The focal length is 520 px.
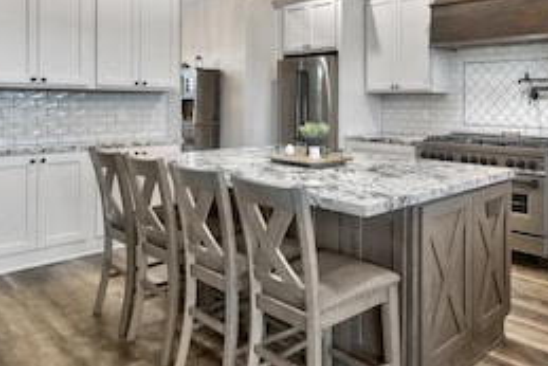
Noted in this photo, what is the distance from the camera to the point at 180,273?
2.82 m

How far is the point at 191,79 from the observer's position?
6705mm

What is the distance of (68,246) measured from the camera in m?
4.60

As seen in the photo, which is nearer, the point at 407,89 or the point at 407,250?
the point at 407,250

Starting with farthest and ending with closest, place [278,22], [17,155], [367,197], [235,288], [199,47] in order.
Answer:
[199,47], [278,22], [17,155], [235,288], [367,197]

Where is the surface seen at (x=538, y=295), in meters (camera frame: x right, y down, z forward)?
(1.73, 0.73, 3.23)

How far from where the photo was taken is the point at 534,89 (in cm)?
401

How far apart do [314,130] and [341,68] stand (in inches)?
84.4

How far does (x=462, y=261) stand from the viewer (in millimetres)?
2326

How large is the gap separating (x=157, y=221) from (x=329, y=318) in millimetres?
1227

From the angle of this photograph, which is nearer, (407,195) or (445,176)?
(407,195)

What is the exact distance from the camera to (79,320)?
3.40 m

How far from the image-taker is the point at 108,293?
3.81 metres

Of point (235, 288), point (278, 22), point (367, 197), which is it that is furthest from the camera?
point (278, 22)

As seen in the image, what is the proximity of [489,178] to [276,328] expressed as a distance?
1.43 metres

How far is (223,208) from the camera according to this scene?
2.17 metres

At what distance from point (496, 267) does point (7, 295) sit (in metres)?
3.12

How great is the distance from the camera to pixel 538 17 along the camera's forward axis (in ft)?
11.3

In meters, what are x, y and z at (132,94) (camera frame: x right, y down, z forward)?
(-1.25, -0.86, 5.03)

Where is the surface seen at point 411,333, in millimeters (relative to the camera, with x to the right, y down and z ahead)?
(590, 613, 2191)

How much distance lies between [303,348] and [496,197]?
1.16 meters

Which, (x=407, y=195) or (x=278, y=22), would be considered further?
(x=278, y=22)

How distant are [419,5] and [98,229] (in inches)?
133
